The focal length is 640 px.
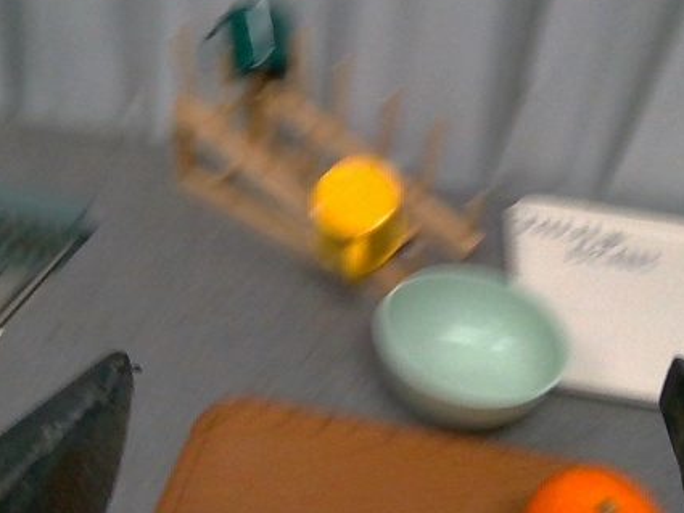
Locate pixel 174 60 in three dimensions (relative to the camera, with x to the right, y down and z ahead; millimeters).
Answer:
(-192, -225, 728)

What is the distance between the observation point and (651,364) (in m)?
0.53

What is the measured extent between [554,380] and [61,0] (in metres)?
0.65

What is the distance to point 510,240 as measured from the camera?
2.173 ft

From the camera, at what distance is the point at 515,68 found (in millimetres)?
669

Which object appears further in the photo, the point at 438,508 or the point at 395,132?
the point at 395,132

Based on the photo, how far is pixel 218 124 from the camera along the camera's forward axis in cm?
63.2

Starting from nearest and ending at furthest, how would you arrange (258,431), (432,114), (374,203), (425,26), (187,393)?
(258,431), (187,393), (374,203), (425,26), (432,114)

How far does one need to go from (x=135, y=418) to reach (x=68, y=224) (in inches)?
10.71

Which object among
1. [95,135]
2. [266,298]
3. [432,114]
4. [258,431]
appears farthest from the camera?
[95,135]

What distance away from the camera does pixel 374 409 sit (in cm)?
46.8

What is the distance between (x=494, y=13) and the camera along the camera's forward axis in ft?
2.11

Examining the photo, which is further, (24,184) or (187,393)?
(24,184)

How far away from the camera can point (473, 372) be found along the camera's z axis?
0.49 metres

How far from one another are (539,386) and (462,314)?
3.59 inches

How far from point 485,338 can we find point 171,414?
246 millimetres

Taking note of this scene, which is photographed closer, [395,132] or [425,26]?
[425,26]

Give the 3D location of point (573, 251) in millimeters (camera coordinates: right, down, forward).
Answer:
(235, -5, 656)

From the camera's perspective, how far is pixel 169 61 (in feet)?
2.39

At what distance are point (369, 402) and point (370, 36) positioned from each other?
1.293ft

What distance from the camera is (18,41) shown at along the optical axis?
2.413ft

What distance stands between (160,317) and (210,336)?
49mm

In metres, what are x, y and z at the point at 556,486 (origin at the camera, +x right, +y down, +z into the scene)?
(0.115, 0.124, 0.348)
